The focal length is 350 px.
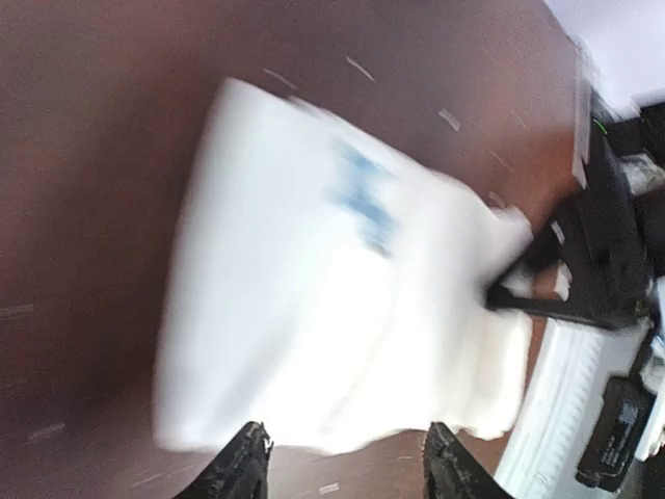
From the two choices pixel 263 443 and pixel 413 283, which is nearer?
pixel 263 443

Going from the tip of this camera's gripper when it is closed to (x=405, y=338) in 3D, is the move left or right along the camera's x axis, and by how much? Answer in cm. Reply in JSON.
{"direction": "right", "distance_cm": 3.1}

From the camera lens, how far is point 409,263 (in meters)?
0.174

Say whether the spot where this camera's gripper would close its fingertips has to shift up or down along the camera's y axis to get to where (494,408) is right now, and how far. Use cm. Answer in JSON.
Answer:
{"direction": "down", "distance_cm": 4.2}

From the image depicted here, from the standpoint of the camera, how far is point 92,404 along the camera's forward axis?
0.340 feet

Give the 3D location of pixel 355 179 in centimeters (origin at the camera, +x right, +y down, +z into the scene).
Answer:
(0.7, -3.8, 16.1)

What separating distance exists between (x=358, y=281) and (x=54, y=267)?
0.424 feet

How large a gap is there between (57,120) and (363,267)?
149 millimetres

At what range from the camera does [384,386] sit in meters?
0.166

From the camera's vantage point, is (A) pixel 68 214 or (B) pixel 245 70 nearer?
(A) pixel 68 214

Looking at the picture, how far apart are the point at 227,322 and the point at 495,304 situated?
5.83 inches

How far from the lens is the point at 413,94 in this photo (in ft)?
0.622

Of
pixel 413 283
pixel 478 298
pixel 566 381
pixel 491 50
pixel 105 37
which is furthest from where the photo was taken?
pixel 566 381

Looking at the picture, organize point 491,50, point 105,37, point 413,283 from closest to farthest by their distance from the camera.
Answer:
point 105,37 → point 413,283 → point 491,50

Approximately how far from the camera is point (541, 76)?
0.288 metres

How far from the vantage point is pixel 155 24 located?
0.119 m

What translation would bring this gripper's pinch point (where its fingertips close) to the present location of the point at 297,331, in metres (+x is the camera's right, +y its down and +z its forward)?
(-0.020, -0.023, 0.051)

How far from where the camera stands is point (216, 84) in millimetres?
134

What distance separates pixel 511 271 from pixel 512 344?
2.25 inches

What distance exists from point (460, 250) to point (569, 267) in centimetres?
6.7

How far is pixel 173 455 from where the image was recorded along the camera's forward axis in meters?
0.117

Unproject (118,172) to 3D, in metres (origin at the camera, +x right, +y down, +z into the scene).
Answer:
(-0.086, -0.034, 0.114)

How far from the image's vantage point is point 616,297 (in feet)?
0.343

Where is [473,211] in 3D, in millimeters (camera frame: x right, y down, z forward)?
(81, -30, 202)

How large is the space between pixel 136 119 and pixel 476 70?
0.763ft

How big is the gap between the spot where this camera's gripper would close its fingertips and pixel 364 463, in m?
0.087
